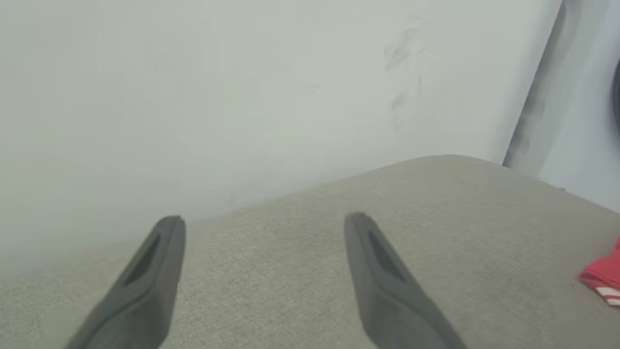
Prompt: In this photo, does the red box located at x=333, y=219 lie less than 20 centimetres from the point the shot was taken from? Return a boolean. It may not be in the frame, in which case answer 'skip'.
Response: skip

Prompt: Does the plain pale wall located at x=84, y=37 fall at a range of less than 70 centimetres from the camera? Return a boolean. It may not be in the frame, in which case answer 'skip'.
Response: True

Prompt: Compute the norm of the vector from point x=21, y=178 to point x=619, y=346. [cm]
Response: 54.4 centimetres

